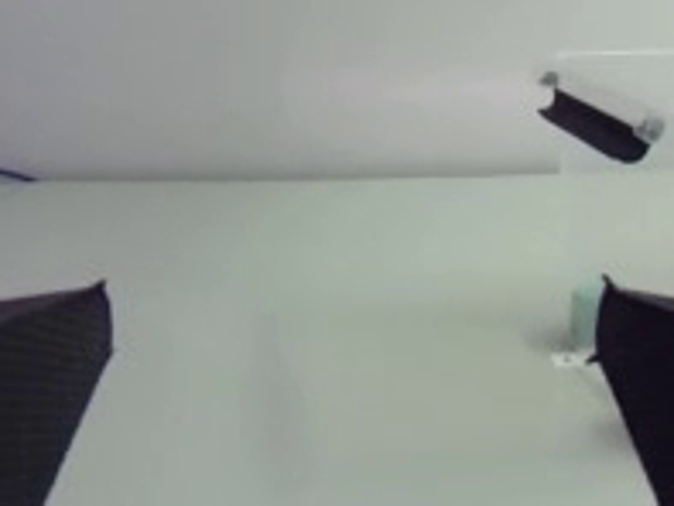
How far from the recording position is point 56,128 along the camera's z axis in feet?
2.620

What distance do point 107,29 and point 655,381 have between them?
76.4 centimetres

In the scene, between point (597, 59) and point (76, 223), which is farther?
point (76, 223)

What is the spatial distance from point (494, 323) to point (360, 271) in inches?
4.96

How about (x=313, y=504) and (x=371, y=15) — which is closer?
(x=313, y=504)

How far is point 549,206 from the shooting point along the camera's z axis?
2.323 feet

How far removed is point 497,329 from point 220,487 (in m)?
0.221

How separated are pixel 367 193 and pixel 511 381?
35.2 cm

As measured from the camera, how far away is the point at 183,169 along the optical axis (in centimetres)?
81.7

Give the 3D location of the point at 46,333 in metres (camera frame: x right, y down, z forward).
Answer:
(-0.034, 0.010, 0.087)

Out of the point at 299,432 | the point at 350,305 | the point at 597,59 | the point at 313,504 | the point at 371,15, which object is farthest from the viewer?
the point at 371,15

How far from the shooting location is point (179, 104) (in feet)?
2.590

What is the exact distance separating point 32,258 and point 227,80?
28.6 cm

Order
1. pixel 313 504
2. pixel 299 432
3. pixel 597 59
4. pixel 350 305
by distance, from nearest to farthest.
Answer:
1. pixel 313 504
2. pixel 299 432
3. pixel 597 59
4. pixel 350 305

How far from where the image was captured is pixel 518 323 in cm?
50.9

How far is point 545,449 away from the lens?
15.01 inches

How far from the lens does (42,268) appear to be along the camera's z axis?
598mm

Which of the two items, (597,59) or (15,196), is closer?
(597,59)

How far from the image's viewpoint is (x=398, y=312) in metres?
0.528

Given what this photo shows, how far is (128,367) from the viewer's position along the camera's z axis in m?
0.466

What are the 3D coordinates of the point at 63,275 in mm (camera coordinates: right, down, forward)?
(-214, 23, 586)

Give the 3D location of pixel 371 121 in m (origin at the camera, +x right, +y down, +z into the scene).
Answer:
(0.036, -0.136, 0.797)

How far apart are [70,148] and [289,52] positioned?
10.38 inches
